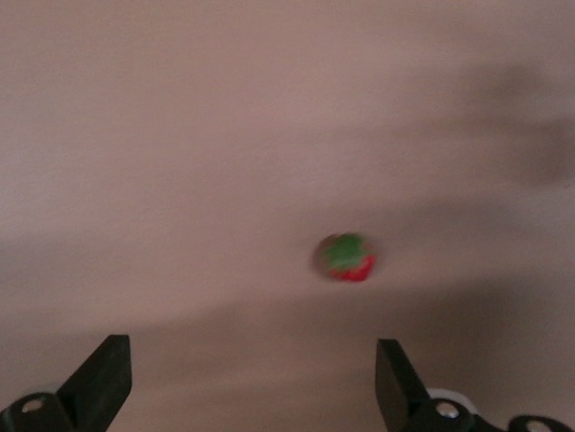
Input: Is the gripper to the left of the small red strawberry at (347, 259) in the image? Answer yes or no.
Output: yes
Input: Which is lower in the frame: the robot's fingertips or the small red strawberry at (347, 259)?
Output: the robot's fingertips
